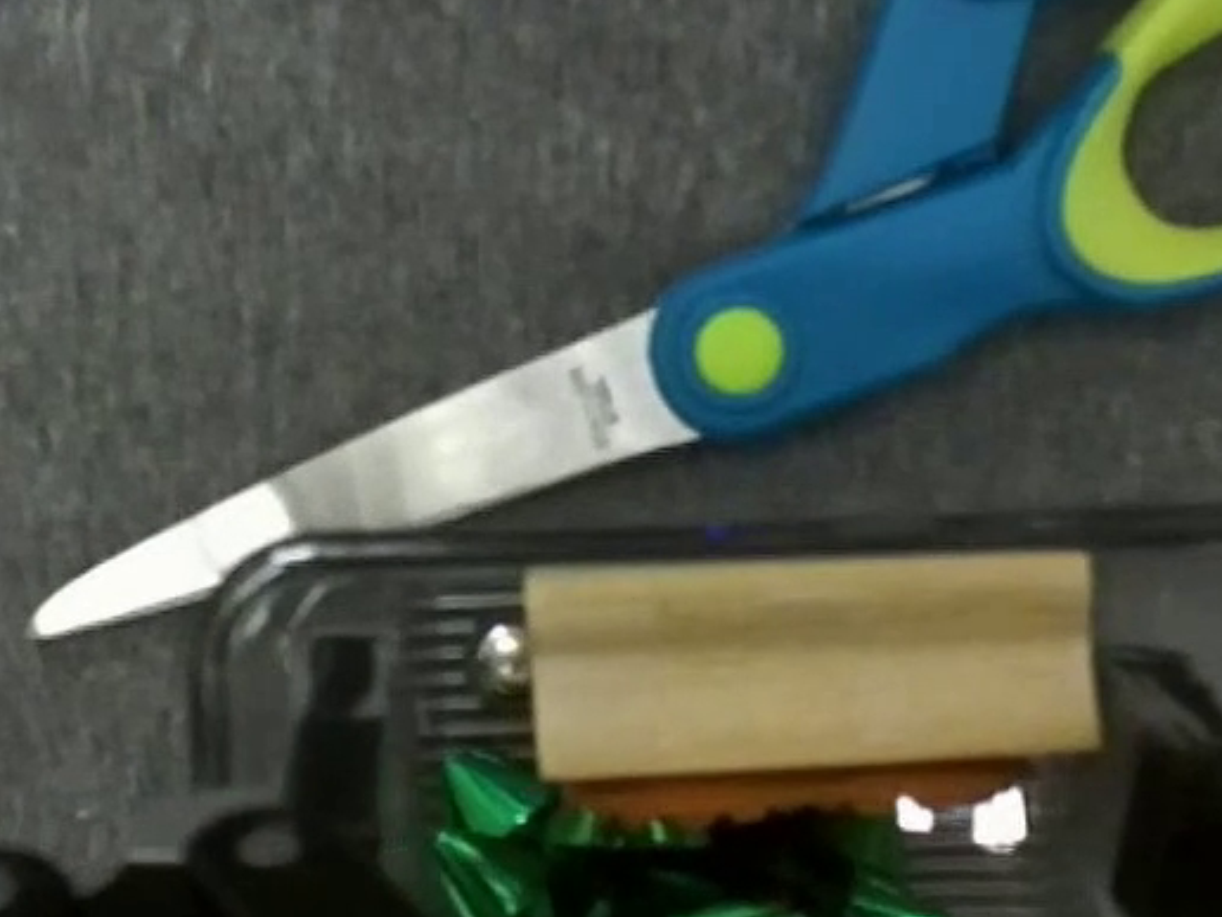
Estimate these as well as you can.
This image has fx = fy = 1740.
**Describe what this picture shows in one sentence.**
Blue and lime-green scissors lie on a dark grey surface beside a clear plastic tray holding a tan wooden block, something orange, a shiny green bow-like item and a small silver ball.

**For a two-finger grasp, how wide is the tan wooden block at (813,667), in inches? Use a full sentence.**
Measured across, the tan wooden block at (813,667) comes to 0.8 inches.

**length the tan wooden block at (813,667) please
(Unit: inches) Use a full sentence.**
The physical length of the tan wooden block at (813,667) comes to roughly 2.0 inches.

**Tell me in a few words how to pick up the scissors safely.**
By the handles, avoiding the blades.

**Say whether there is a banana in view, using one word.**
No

